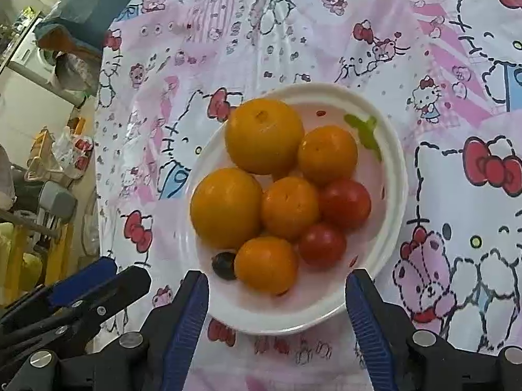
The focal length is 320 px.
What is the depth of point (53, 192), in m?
1.613
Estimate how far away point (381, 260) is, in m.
0.172
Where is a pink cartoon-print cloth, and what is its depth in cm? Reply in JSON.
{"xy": [513, 4], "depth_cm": 17.2}
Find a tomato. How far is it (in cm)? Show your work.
Position in the image: (345, 200)
Endpoints: (335, 225), (355, 181)
Size in the image = sqrt((355 - 335)^2 + (225 - 181)^2) = 48 px
Real size: about 3.1 cm
Depth = focal length * real size / size in the image = 320 * 3.1 / 48 = 20.7 cm
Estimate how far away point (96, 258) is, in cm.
133.7
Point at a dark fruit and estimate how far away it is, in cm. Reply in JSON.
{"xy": [223, 262], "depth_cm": 24.8}
